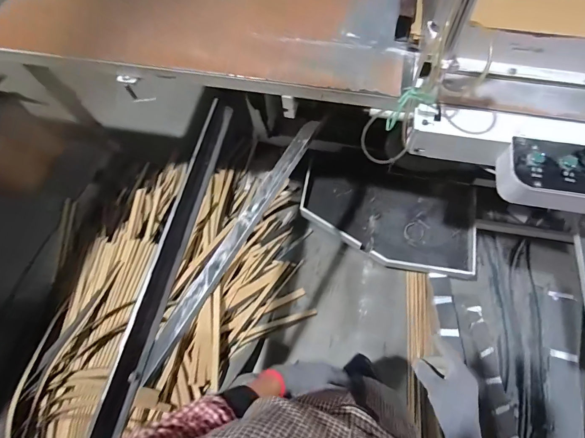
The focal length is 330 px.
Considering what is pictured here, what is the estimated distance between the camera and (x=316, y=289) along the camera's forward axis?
4.908ft

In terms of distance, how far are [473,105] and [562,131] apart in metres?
0.207

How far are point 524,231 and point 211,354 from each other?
1.471 m

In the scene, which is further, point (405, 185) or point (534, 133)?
point (405, 185)

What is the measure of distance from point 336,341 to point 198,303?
2.519 feet

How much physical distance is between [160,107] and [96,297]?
3.152ft

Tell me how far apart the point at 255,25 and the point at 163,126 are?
793 mm

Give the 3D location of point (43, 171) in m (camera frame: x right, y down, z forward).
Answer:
(-1.060, -0.204, 1.535)

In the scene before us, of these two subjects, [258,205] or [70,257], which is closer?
[258,205]

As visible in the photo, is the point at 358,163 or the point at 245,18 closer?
the point at 358,163

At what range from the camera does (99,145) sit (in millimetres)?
1658

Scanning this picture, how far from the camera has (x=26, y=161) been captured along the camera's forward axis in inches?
57.47

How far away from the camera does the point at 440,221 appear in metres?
1.458

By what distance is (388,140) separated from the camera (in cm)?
142.6

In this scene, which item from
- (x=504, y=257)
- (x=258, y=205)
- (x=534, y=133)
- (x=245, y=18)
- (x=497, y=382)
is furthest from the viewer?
(x=245, y=18)

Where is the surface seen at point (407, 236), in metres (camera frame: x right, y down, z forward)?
(0.530, 0.081, 1.467)

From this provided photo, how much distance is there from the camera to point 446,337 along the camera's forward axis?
1284 millimetres

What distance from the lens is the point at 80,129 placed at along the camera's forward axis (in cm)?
156.7

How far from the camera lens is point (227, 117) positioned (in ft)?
3.466

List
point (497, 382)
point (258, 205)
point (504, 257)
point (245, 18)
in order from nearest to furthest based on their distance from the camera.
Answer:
point (258, 205)
point (497, 382)
point (504, 257)
point (245, 18)

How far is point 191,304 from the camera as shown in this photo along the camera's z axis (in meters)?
0.844

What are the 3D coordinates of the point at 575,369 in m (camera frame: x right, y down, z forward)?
(1.119, 0.597, 1.202)

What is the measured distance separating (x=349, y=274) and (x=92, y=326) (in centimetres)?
102.0
